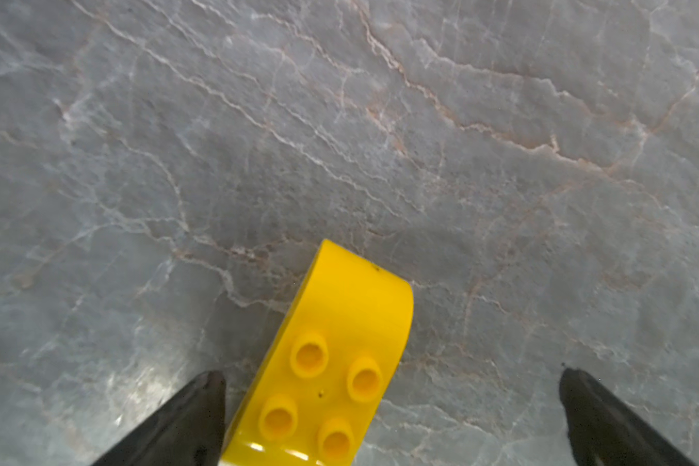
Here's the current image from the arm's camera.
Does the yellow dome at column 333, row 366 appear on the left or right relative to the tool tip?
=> Left, judging by the image.
